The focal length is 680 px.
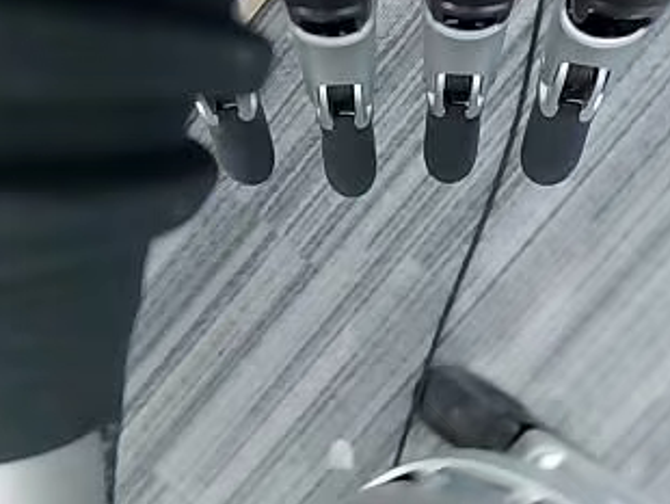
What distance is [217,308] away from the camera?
2.101ft

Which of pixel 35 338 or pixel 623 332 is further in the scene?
pixel 623 332

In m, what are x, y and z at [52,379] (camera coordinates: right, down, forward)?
(-0.027, 0.012, 0.064)

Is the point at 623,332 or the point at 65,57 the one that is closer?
the point at 65,57

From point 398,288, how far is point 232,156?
45.6 cm

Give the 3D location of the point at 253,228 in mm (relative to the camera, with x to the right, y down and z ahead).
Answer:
(-77, -22, 644)

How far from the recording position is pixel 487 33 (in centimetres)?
14.4

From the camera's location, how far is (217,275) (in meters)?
0.64

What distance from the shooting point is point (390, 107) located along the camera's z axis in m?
0.64

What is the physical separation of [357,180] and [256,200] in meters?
0.46

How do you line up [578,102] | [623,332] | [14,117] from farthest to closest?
1. [623,332]
2. [578,102]
3. [14,117]

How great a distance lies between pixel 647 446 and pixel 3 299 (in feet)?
2.05

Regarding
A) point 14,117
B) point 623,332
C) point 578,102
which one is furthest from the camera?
point 623,332

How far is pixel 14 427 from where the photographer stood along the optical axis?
0.06m

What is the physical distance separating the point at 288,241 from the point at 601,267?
10.99 inches

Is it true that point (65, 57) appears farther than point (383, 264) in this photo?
No

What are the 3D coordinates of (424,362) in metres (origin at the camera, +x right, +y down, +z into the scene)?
(0.080, 0.100, 0.612)

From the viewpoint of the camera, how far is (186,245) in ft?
2.14

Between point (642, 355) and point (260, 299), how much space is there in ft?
1.12

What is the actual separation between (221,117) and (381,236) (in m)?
0.48

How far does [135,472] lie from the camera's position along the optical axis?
635 mm

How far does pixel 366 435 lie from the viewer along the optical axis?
0.61 m

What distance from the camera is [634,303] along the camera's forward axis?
0.59m
